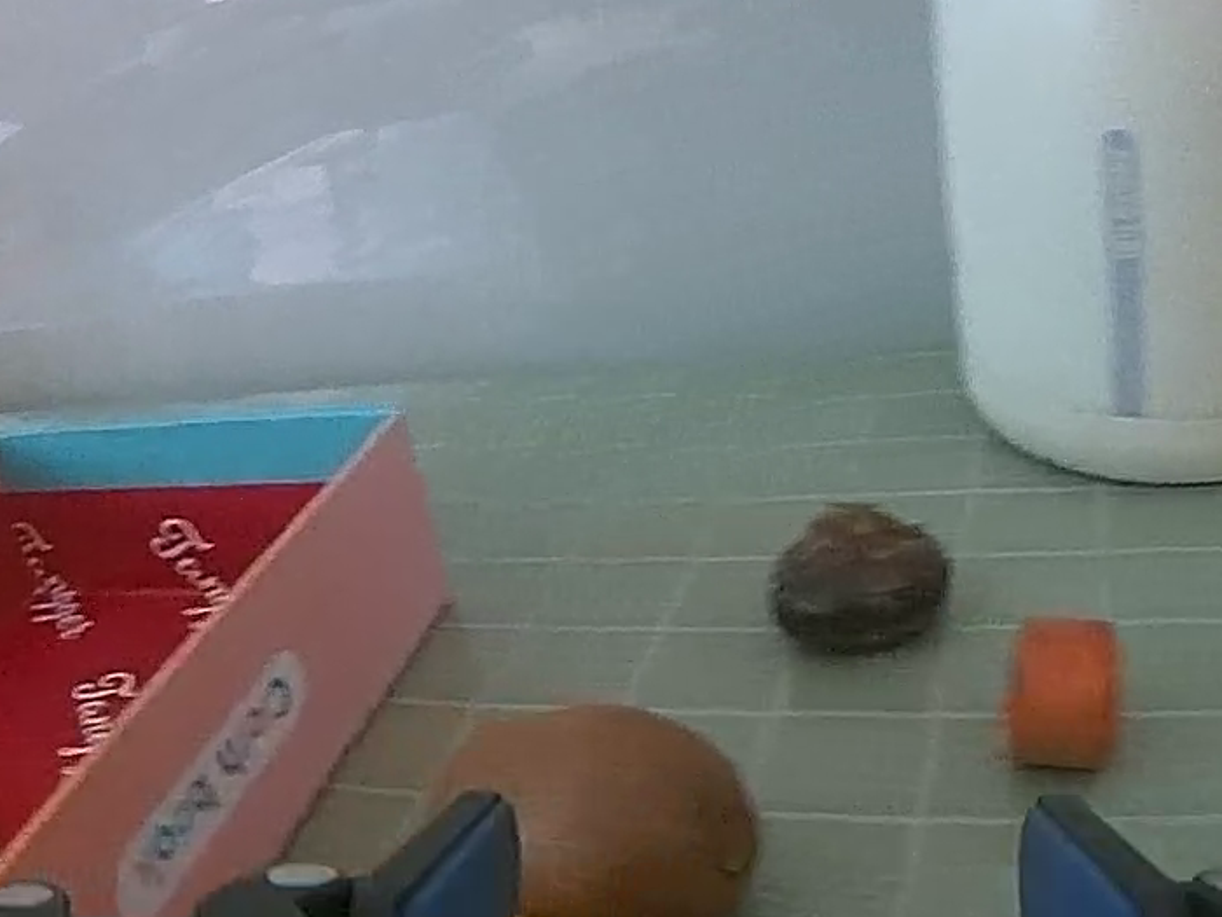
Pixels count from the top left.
If the robot finishes with the dark round fruit @ (865,582) and moves on to the brown kiwi @ (641,835), is its sideways motion in the image to the right or left? Left.
A person faces the camera. To push the dark round fruit @ (865,582) toward the brown kiwi @ (641,835), which way should they slide it, their left or right? Right.
For the longest reach from an image edge to the box @ (98,654), should the arm enter from the left or right edge? Right.
Would the box @ (98,654) be on the right or left hand side of a person looking over the camera's shoulder? Left.
If this photo were flipped upside down, would the dark round fruit @ (865,582) appear above the brown kiwi @ (641,835)? No.
